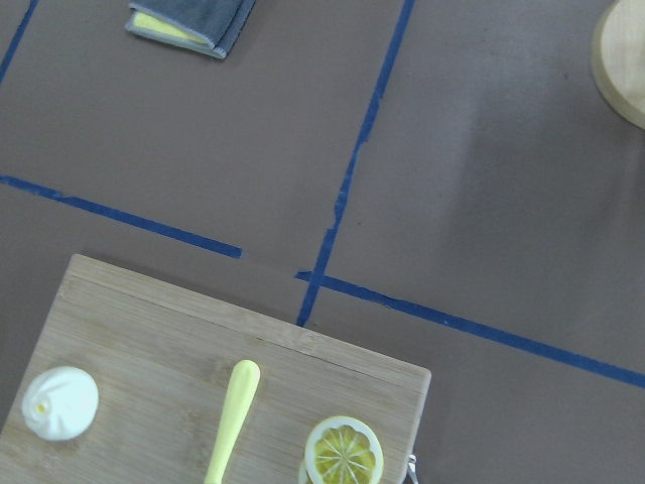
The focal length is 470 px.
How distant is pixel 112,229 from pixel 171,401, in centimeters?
As the crow flies, pixel 171,401 to pixel 112,229 is 17.2 centimeters.
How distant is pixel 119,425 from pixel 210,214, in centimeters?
As the crow flies, pixel 210,214 to pixel 119,425 is 19.3 centimeters.
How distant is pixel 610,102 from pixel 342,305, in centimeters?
As the crow flies, pixel 342,305 to pixel 610,102 is 28.6 centimeters.
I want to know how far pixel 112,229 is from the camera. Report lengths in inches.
Pixel 112,229 has a depth from the camera of 17.3 inches.
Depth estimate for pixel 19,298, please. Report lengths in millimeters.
The camera is separated from pixel 19,298 by 439 millimeters.
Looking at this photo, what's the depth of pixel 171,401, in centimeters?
In camera coordinates, pixel 171,401 has a depth of 38.1 centimeters.
